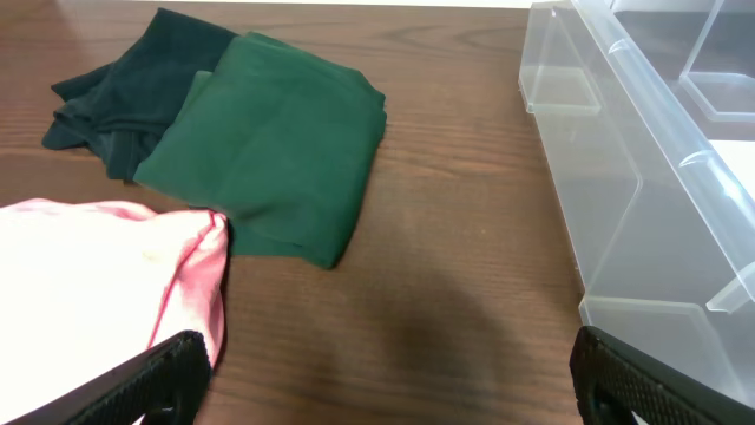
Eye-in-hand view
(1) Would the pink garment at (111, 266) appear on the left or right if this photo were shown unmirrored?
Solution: Left.
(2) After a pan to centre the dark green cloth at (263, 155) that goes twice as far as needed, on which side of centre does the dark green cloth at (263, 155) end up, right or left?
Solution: Right.
